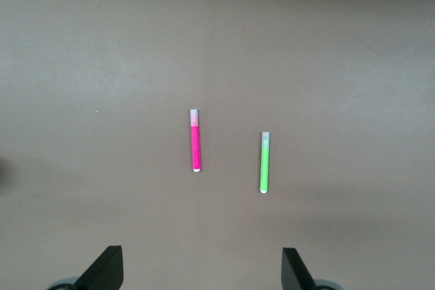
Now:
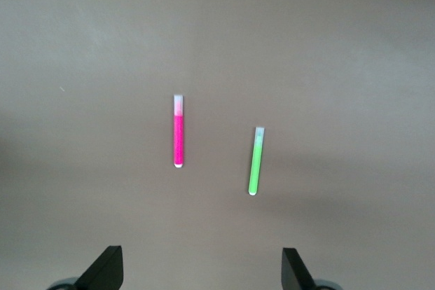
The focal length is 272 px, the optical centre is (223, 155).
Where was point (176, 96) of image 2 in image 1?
[191, 110]
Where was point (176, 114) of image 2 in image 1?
[193, 125]
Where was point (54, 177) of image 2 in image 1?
[90, 187]
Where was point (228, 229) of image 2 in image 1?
[244, 226]
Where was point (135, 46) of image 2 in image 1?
[156, 71]
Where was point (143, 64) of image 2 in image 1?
[163, 85]
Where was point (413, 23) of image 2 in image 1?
[390, 34]
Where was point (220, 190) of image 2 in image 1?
[234, 190]
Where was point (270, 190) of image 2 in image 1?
[279, 188]
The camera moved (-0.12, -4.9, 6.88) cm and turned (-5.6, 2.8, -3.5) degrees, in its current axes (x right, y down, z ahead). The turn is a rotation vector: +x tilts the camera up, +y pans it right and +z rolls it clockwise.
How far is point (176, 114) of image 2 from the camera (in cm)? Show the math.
Match in image 1: (193, 125)
Lens distortion: small
With the camera's turn undone = (193, 125) rotated by (5.6, -2.8, 3.5) degrees = (182, 95)
Disparity in y = 95 − 114 = -19 px
Pixels from centre = 95 − 155 = -60 px
Depth = (focal length × move down − pixels from centre × move ahead) ÷ disparity = (272 × (-4.9) − (-60) × 6.88) ÷ (-19) = (-1332.8 − (-412.8)) ÷ (-19) = -920 ÷ (-19) = 48.4 cm
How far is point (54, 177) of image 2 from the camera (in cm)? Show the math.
Match in image 1: (90, 187)
Lens distortion: small
With the camera's turn undone = (90, 187) rotated by (5.6, -2.8, 3.5) degrees = (73, 152)
Disparity in y = 152 − 177 = -25 px
Pixels from centre = 152 − 155 = -3 px
Depth = (focal length × move down − pixels from centre × move ahead) ÷ disparity = (272 × (-4.9) − (-3) × 6.88) ÷ (-25) = (-1332.8 − (-20.64)) ÷ (-25) = -1312.16 ÷ (-25) = 52.5 cm
